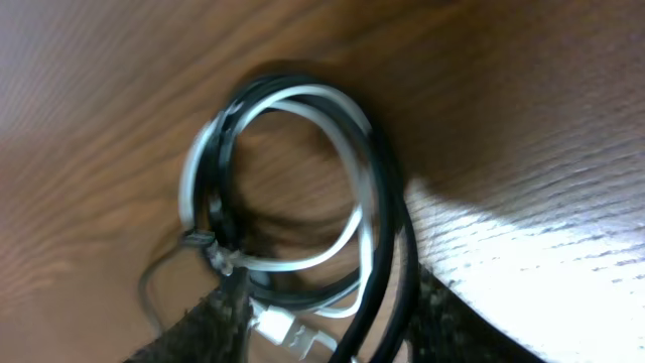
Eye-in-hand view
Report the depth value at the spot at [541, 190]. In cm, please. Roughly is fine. Roughly 11cm.
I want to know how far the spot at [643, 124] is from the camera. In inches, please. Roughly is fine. Approximately 4in.
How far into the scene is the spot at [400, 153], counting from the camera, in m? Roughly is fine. 0.12m, roughly.
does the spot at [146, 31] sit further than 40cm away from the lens No.
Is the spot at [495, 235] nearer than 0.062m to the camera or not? No.
